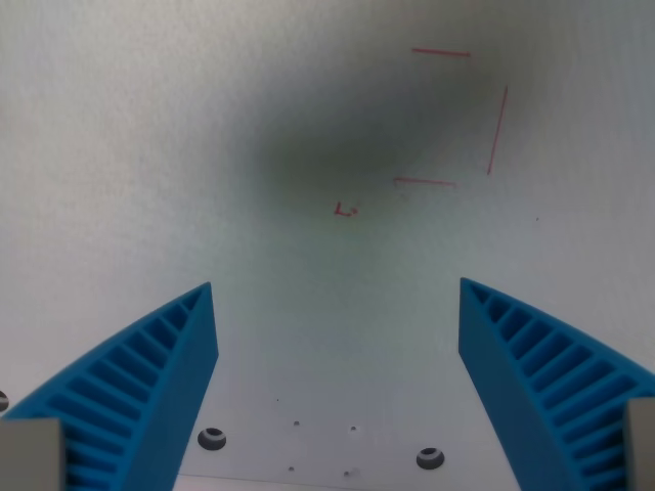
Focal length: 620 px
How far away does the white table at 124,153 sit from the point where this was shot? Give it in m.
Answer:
0.324 m.
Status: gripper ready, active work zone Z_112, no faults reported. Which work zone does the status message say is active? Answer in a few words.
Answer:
Work zone Z_112
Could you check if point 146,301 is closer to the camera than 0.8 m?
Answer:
Yes.
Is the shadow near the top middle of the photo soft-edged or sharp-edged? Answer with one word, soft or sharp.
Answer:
Soft
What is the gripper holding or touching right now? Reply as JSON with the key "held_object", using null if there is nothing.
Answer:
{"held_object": null}
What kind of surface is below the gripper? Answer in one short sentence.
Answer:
It is a flat, pale surface with a few thin red marks and some holes in it.
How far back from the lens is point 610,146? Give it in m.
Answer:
0.324 m.
